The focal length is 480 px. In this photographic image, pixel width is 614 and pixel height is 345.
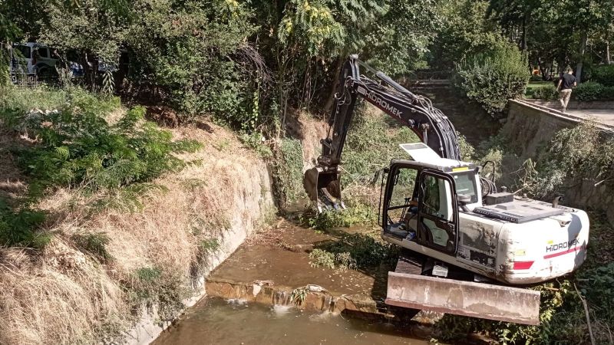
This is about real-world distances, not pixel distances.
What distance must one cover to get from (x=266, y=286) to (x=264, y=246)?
7.58ft

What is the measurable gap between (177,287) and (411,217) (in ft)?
13.8

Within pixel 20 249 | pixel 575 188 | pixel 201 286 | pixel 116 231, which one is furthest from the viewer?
pixel 575 188

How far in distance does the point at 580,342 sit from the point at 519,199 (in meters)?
2.65

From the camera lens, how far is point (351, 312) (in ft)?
27.3

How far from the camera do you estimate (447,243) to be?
7711 mm

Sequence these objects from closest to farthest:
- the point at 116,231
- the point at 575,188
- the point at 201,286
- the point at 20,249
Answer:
the point at 20,249
the point at 116,231
the point at 201,286
the point at 575,188

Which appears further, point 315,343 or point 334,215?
point 334,215

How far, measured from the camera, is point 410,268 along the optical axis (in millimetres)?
8242

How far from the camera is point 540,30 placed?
32.9 m

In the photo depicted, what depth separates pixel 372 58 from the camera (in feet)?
62.1

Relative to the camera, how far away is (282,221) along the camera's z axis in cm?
1287

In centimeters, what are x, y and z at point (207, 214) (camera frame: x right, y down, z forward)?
(-201, 85, 980)

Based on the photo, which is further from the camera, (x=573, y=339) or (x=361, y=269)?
(x=361, y=269)

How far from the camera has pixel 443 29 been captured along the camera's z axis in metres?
23.9

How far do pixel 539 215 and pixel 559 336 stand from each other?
1.79 meters

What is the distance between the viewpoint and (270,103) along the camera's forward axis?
1474cm

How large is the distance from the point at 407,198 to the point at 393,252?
1401mm

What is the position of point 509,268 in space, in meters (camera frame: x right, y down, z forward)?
(2.88, 1.37, 6.90)

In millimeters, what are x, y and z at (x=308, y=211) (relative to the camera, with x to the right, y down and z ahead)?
(30, 1002, 12516)

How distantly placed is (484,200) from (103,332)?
6192 millimetres

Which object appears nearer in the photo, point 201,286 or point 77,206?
point 77,206

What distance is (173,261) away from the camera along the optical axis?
316 inches
